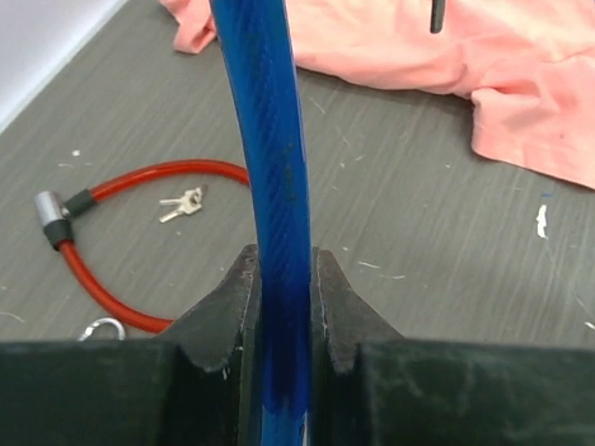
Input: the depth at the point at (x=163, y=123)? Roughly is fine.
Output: approximately 21 inches
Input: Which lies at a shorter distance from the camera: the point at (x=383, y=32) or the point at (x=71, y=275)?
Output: the point at (x=71, y=275)
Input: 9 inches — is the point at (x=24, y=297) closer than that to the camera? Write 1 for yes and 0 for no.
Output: 0
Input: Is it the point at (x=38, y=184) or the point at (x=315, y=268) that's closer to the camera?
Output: the point at (x=315, y=268)
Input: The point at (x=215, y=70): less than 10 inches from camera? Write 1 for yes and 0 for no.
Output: 0
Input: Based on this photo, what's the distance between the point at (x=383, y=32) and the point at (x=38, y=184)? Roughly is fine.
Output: approximately 16 inches
